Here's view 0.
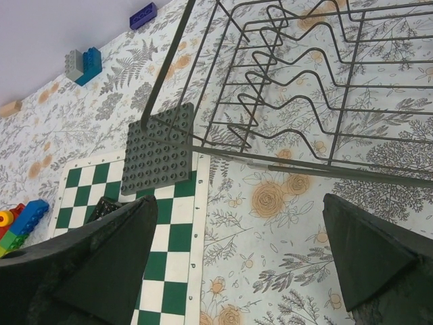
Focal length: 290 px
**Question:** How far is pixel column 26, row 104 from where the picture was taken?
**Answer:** The depth is 781 millimetres.

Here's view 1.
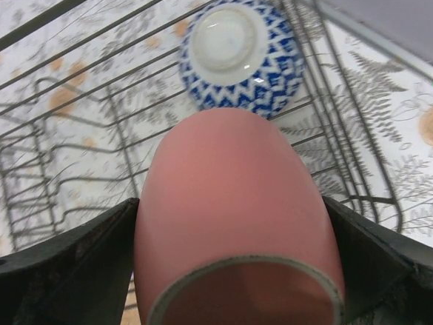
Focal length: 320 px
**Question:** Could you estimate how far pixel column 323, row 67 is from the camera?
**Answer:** Its depth is about 299 millimetres.

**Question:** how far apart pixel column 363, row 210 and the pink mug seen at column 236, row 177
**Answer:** Around 219 millimetres, point to point.

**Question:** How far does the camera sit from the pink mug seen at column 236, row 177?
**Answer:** About 99 millimetres.

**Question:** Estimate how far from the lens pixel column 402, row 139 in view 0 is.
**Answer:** Pixel column 402, row 139 in view 0 sits about 290 millimetres away.

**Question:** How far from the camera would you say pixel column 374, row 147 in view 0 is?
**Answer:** The depth is 303 millimetres.

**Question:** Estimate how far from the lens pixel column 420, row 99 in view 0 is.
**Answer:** Looks like 294 millimetres.

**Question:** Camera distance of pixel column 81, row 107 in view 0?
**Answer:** Estimated at 635 millimetres.

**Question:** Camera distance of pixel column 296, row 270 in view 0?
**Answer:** Its depth is about 303 millimetres.

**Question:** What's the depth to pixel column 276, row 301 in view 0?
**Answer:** Around 304 millimetres.

